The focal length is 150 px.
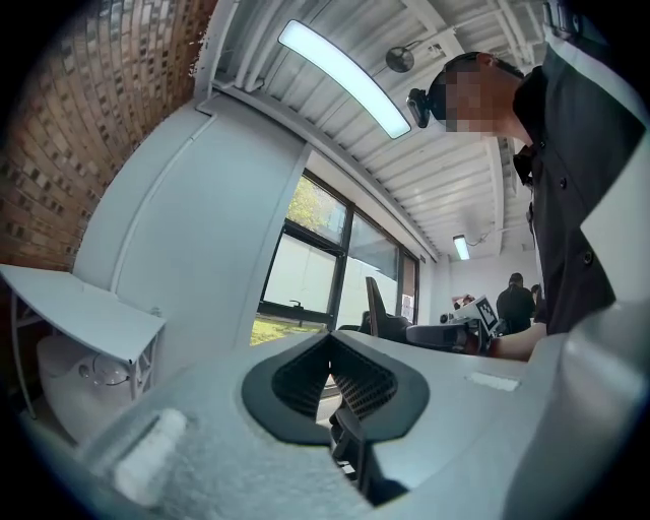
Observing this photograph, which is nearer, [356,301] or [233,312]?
[233,312]

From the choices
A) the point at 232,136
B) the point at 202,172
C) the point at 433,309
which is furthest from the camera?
the point at 433,309

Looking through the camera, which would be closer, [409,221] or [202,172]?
[202,172]

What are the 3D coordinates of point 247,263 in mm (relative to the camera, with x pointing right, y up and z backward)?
(-561, -52, -1007)

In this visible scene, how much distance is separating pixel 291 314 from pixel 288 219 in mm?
947

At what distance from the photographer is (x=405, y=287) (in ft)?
9.98

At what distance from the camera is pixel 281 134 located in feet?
4.37

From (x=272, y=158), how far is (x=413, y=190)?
6.660 feet

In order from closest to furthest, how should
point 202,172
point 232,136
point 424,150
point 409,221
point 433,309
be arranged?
point 202,172
point 232,136
point 424,150
point 409,221
point 433,309

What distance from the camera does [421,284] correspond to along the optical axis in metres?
3.30

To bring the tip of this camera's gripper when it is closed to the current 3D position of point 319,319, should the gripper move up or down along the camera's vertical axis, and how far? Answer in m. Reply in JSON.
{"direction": "down", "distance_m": 0.636}

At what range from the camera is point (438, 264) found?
3.44 meters

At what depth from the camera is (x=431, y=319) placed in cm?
291.8

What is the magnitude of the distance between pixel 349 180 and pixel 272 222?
1249 mm

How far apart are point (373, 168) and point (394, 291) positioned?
2.20 m

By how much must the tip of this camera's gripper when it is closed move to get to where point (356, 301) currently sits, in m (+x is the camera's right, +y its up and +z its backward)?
(0.415, -0.578, -1.966)

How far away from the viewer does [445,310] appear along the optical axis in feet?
9.48

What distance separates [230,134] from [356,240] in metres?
2.00

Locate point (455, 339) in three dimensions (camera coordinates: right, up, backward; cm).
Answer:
(19.6, -12.7, -17.5)

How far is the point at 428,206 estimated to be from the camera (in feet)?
7.55

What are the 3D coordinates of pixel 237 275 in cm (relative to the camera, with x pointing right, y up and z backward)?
(-61.1, -13.3, -95.2)

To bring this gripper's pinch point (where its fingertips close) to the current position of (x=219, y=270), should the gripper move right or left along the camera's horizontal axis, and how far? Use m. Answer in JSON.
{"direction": "left", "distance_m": 0.711}

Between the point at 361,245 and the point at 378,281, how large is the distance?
0.70 m

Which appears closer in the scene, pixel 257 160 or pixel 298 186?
pixel 257 160

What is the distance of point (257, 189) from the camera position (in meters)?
1.12

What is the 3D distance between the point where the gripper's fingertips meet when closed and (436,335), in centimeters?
17.8

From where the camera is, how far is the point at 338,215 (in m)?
2.11
